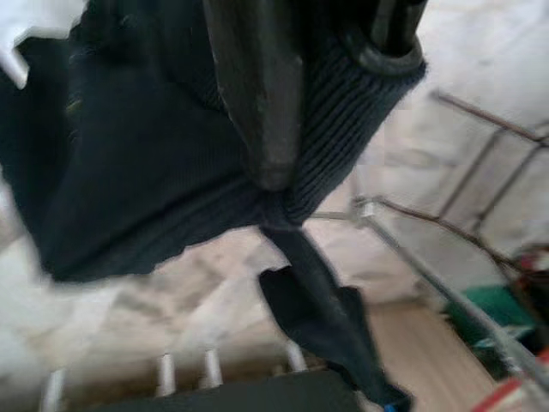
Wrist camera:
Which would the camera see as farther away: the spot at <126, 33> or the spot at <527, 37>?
the spot at <527, 37>
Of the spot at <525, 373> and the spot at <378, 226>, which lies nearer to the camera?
the spot at <525, 373>
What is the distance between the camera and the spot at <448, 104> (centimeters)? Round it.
112 centimeters
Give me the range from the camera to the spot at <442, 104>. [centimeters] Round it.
111 centimeters
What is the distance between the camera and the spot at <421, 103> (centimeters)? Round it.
109 centimeters
